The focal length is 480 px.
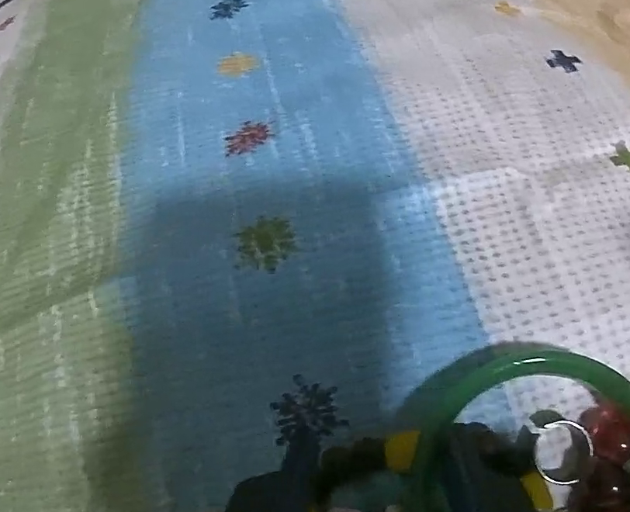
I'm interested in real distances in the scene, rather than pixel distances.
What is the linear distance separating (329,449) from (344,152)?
106 millimetres

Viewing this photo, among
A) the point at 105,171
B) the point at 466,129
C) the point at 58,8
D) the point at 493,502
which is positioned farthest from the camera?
the point at 58,8

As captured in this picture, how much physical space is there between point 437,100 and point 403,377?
114 mm

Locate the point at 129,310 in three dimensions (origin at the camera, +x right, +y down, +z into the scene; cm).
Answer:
(-6.5, 1.7, 15.9)

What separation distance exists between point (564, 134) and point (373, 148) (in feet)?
0.248

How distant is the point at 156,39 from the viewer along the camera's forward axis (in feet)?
0.793

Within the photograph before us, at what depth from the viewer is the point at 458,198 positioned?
0.158m

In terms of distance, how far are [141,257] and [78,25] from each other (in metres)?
0.216

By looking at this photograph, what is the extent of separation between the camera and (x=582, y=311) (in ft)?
0.433

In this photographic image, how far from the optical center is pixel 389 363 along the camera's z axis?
0.136 metres

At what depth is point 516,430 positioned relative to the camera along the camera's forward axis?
0.392ft

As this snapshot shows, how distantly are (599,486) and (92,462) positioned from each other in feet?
0.512

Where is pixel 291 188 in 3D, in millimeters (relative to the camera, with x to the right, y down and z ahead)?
(-9, -25, 172)

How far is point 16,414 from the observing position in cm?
14.4

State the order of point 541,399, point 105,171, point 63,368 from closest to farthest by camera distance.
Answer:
point 541,399
point 63,368
point 105,171

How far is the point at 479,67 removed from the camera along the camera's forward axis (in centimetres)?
19.0

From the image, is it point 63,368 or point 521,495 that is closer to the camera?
point 521,495

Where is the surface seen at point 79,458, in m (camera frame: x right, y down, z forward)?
(-0.080, 0.063, 0.134)

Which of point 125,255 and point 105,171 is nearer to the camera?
point 125,255

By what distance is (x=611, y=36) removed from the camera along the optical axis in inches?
8.01

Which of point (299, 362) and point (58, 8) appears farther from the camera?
point (58, 8)

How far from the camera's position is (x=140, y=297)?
16.1 cm
